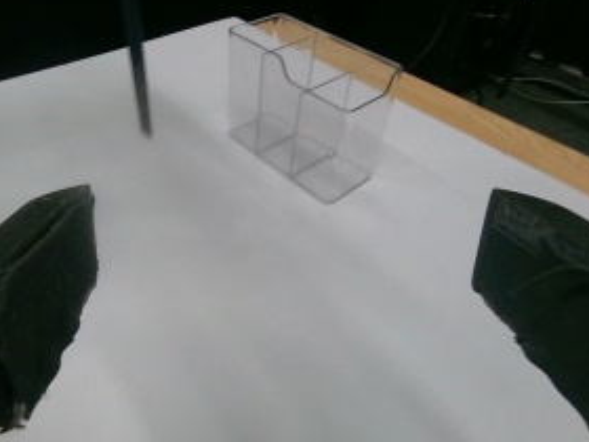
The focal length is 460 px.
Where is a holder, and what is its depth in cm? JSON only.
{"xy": [331, 133], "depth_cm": 32.1}
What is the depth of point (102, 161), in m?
0.395
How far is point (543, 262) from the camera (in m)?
0.073
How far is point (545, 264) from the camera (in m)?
0.073
